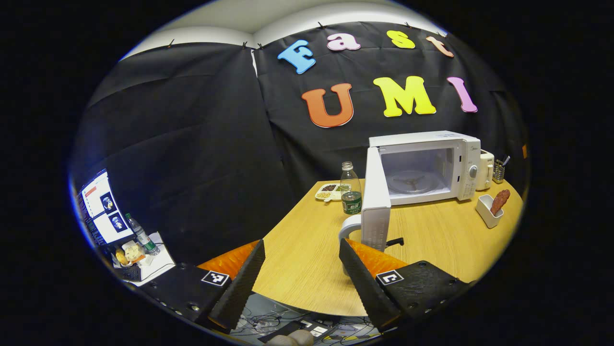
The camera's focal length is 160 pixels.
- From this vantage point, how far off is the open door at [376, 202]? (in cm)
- 13.8 cm.
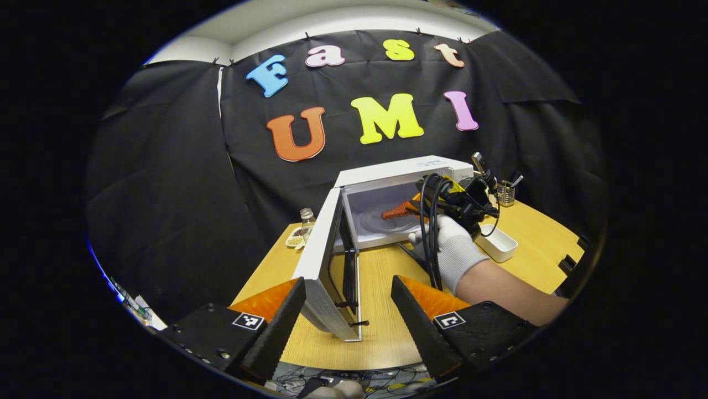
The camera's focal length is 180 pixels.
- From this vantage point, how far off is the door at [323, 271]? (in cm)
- 15.9 cm.
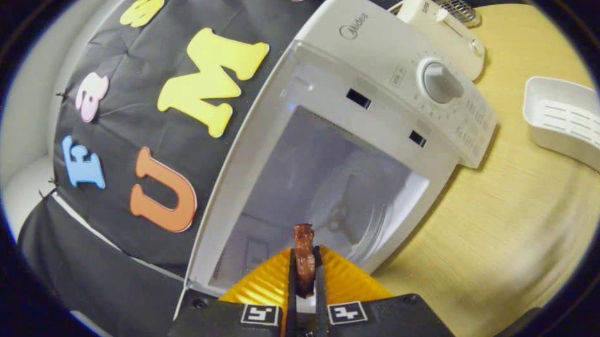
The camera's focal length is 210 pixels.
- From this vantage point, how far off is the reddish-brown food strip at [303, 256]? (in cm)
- 11.6 cm.
